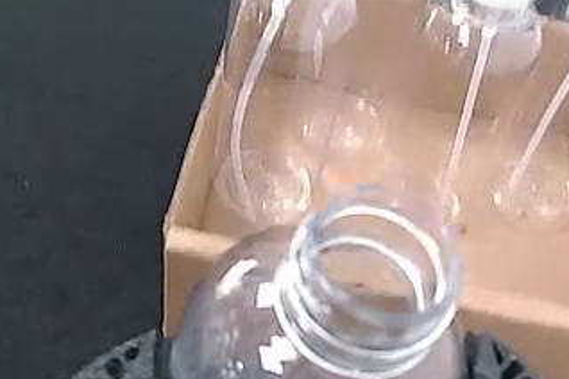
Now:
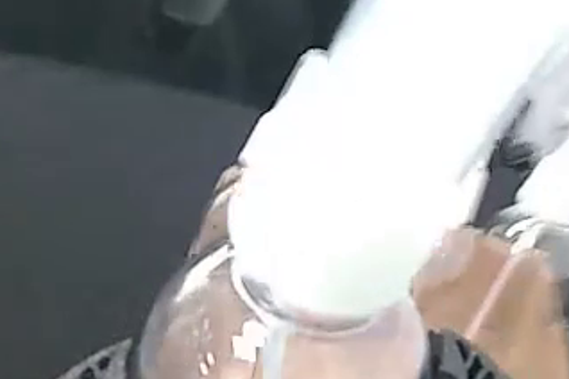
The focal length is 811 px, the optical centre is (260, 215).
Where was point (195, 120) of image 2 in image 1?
out of view
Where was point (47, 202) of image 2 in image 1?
[56, 24]
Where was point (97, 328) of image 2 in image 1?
[123, 157]
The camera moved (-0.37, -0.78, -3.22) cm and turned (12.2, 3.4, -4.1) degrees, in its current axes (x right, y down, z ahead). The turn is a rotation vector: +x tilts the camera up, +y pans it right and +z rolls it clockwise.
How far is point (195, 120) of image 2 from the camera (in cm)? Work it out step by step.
Same point in image 1: out of view, so can't triangulate
Depth by eye ≈ 45.9 cm
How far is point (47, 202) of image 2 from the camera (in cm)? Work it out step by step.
Same point in image 1: (56, 24)
Lens distortion: small
With the camera's turn undone = (56, 24) rotated by (-12.2, -3.4, 4.1) degrees = (19, 183)
Parallax in x = 19 - 47 = -28 px
Pixels from centre = 19 - 260 = -241 px
Depth = (focal length × move right - pixels from centre × move ahead) / parallax = (811 × (-0.37) - (-241) × (-3.22)) / (-28) = (-300.07 - 776.02) / (-28) = -1076.09 / (-28) = 38.4 cm
